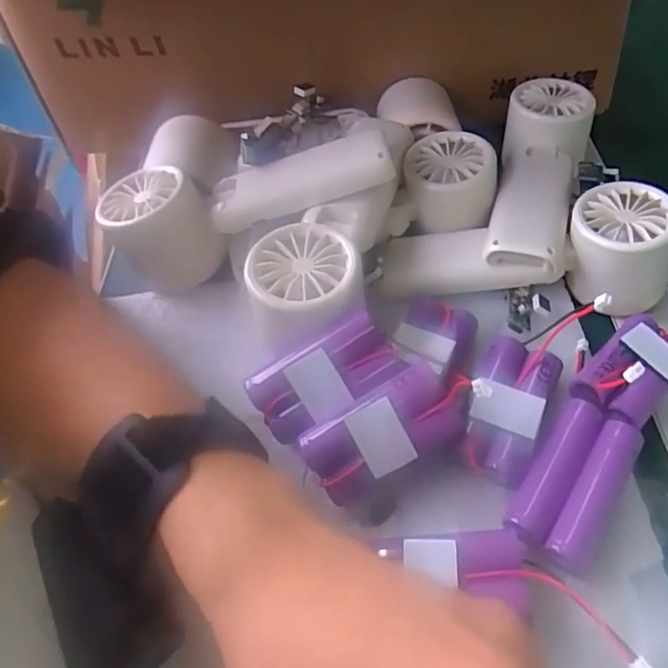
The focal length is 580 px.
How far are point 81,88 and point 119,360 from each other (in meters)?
0.257

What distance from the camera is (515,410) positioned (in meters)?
0.257

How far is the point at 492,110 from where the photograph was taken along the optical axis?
0.414m

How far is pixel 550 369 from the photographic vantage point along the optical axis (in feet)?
0.889

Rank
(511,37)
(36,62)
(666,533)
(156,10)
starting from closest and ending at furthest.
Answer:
(666,533), (36,62), (156,10), (511,37)

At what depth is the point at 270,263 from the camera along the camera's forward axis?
275 mm

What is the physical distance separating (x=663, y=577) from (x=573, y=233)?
0.552 ft

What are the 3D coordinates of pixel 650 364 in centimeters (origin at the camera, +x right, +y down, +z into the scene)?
(15.4, 1.5, 27.0)

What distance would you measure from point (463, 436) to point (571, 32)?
0.443 m

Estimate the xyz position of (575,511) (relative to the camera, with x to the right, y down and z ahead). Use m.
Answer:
(0.100, 0.073, 0.237)

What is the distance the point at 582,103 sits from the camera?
13.84 inches

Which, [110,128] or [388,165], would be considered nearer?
[388,165]

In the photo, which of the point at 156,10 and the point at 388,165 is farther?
the point at 156,10

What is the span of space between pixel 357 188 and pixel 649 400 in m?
0.180

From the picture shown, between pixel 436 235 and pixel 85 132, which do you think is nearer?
pixel 436 235

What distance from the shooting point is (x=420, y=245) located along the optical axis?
33.3 centimetres

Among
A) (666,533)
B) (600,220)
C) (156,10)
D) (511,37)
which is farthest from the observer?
(511,37)

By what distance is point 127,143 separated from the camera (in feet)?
1.473

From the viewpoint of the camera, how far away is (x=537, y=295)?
12.01 inches

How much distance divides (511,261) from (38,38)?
0.328m

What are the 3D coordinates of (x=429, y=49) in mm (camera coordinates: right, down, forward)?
(89, -265, 515)

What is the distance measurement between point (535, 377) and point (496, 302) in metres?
0.059

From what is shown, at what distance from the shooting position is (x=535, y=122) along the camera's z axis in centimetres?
35.3
